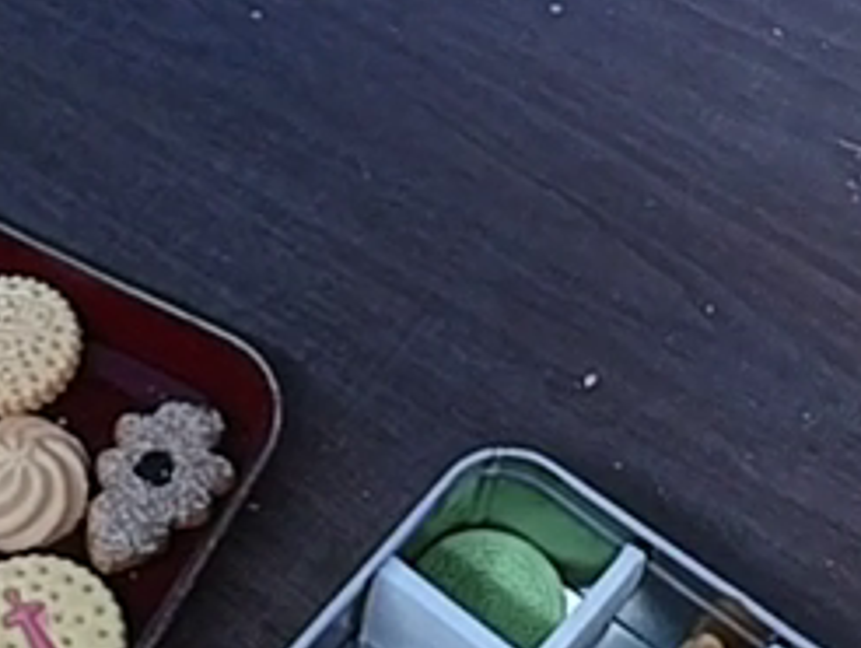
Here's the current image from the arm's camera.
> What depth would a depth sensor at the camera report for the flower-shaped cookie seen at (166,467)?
Depth: 32.3 cm.
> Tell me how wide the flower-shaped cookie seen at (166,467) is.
My estimate is 3.8 cm.
